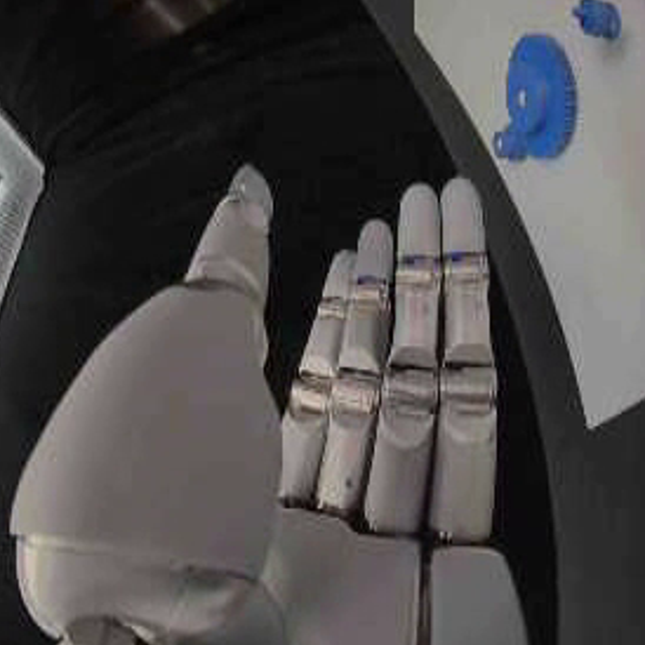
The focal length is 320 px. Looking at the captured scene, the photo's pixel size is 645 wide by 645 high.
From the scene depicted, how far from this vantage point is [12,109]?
923 millimetres

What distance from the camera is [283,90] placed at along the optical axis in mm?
930

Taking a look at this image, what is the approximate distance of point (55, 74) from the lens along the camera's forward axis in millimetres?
893

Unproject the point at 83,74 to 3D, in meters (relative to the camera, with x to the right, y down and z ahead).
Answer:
(-0.969, -0.878, 0.945)

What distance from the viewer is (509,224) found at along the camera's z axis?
0.719 feet

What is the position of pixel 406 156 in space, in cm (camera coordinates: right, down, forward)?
(22.1, -33.0, 76.8)

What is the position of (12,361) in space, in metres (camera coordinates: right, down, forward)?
(-1.234, 0.132, 0.881)

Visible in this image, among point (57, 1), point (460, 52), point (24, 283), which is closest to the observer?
point (460, 52)

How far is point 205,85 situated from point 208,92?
0.157 ft

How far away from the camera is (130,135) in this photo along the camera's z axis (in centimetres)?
107.8

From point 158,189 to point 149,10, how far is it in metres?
0.586

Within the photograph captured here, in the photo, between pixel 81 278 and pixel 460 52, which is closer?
pixel 460 52

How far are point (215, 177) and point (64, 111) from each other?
0.987m

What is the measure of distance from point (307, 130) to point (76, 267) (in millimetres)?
904

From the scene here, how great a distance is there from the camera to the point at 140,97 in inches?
43.08

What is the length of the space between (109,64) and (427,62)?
134.2 centimetres

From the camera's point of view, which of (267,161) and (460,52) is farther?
(267,161)

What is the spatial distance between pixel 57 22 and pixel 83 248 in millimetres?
781

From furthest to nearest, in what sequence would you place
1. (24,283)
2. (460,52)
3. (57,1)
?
(24,283)
(57,1)
(460,52)

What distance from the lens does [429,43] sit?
269 millimetres

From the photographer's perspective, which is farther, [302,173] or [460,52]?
[302,173]

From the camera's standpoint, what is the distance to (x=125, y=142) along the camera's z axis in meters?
1.073

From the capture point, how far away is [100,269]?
0.896 meters
